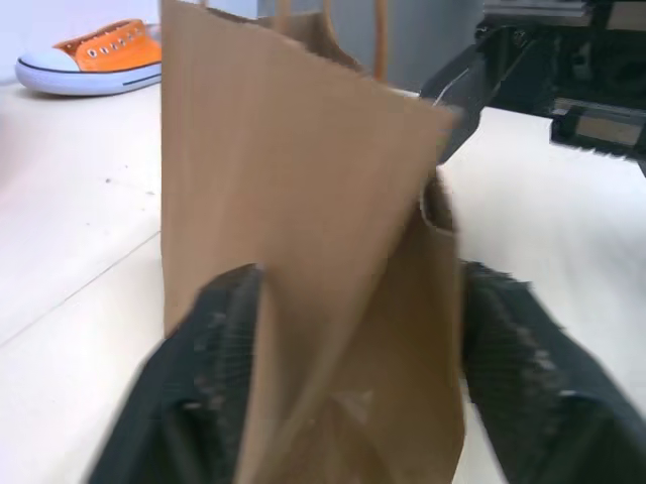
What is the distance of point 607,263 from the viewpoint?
1.029ft

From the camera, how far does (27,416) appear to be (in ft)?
0.59

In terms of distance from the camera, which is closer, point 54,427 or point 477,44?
point 477,44

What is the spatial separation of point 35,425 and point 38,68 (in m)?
0.46

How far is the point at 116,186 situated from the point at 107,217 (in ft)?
0.16

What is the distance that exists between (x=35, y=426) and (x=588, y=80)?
25.2 cm

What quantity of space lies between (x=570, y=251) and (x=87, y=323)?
0.35 meters

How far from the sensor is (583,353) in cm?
6.5

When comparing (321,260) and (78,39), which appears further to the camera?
(78,39)

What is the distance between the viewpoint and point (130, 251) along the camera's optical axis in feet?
0.91

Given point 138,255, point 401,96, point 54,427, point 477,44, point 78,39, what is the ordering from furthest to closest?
point 78,39 > point 138,255 > point 54,427 > point 477,44 > point 401,96

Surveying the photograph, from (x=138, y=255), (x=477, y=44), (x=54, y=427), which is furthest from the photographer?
(x=138, y=255)

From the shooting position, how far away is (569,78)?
126mm

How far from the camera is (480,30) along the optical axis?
13.1 cm

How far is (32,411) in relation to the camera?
18.1 centimetres

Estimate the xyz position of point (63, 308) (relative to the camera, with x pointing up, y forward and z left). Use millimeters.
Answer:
(-37, 232, 152)

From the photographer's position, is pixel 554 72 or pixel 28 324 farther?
pixel 28 324

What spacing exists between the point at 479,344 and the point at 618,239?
0.35 m

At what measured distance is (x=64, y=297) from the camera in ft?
0.78

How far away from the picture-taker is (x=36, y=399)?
186 millimetres

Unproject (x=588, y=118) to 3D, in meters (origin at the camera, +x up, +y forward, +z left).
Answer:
(0.040, 0.126, -0.083)

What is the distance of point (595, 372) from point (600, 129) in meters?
0.09

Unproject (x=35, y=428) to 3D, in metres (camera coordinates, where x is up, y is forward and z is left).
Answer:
(-0.080, 0.175, 0.127)
